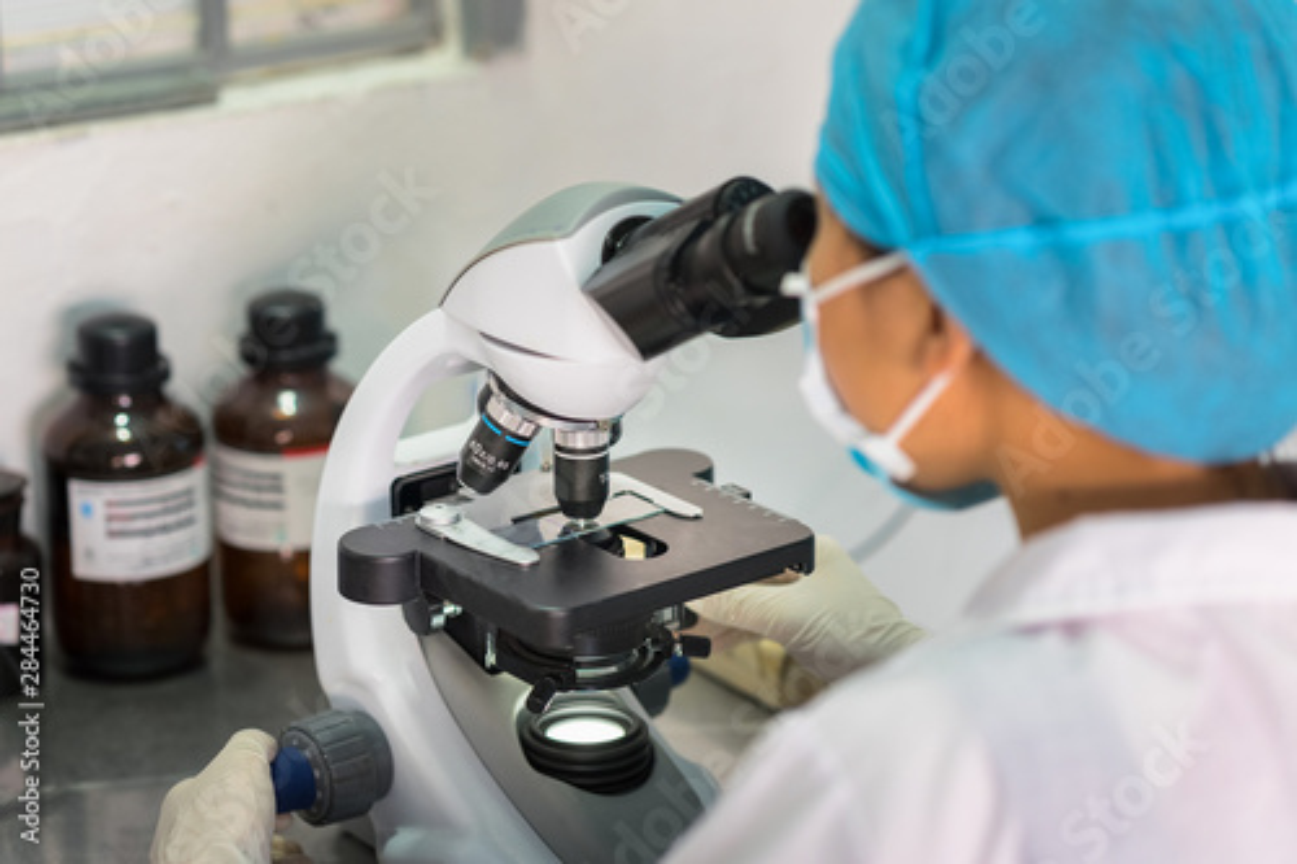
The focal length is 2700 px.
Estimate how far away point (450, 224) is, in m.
1.487
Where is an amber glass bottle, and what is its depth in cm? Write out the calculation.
Position in the image: (128, 509)
Edge pixels: (115, 315), (136, 675)
Span in pixels = √((136 - 115)² + (675 - 315)²) = 361 px
True span ≈ 18.1 cm
Depth = focal length · true span / span in pixels = 2700 · 18.1 / 361 = 135.4 cm
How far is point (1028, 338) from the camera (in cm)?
93.0
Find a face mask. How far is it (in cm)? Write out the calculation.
Position in the image: (844, 424)
Edge pixels: (802, 273), (929, 507)
Span in pixels = √((929 - 802)² + (507 - 273)²) = 266 px
True span ≈ 9.9 cm
Depth = focal length · true span / span in pixels = 2700 · 9.9 / 266 = 100.5 cm
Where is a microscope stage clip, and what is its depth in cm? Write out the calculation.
Position in the image: (470, 535)
Edge pixels: (418, 512), (535, 561)
Span in pixels = √((535 - 418)² + (561 - 512)²) = 127 px
True span ≈ 5.5 cm
Depth = focal length · true span / span in pixels = 2700 · 5.5 / 127 = 116.9 cm
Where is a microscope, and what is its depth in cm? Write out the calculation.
Position in the image: (533, 540)
Edge pixels: (424, 857), (662, 193)
Span in pixels = √((662 - 424)² + (857 - 193)²) = 705 px
True span ≈ 30.6 cm
Depth = focal length · true span / span in pixels = 2700 · 30.6 / 705 = 117.2 cm
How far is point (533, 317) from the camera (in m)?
1.100
